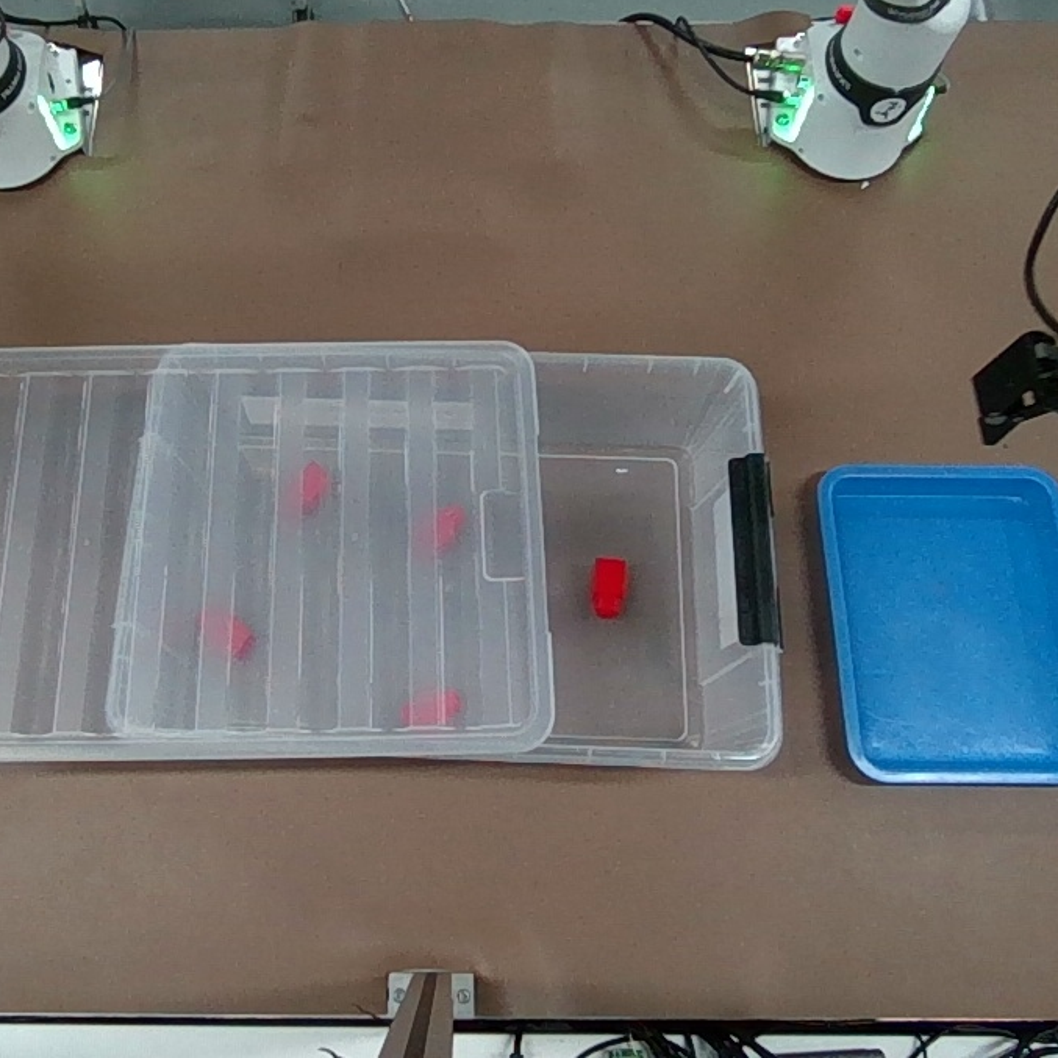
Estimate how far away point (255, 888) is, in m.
1.01
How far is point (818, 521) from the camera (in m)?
1.11
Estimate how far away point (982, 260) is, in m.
1.25
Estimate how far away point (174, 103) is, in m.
1.35
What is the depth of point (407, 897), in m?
1.00
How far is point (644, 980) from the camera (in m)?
0.97
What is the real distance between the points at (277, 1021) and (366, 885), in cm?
14.5
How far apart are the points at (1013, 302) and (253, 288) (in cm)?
90.6
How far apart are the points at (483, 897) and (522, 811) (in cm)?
9.0
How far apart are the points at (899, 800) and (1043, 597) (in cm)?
27.9
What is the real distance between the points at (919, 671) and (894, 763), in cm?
10.1
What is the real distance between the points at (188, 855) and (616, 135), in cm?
99.7
